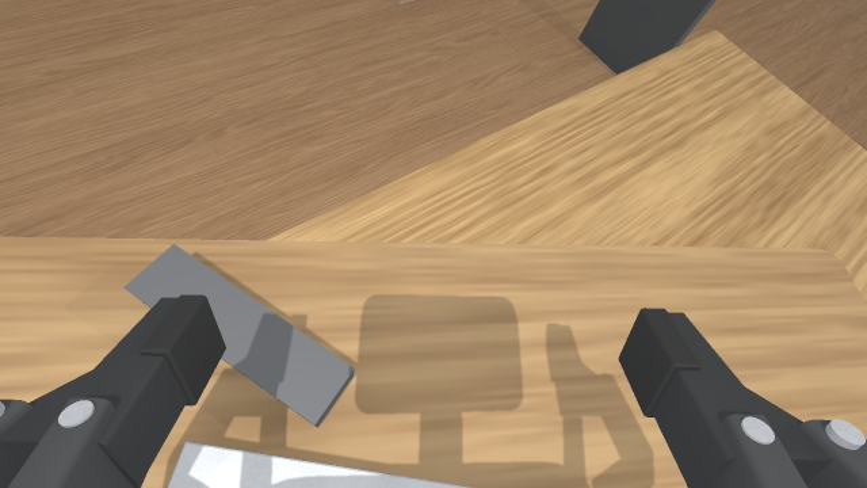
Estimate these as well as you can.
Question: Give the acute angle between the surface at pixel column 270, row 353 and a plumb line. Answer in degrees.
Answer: 90°

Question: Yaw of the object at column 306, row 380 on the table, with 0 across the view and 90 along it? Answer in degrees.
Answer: 31°

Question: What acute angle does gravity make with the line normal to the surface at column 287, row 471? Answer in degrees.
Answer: 0°

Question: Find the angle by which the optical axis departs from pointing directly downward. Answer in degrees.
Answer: 29°

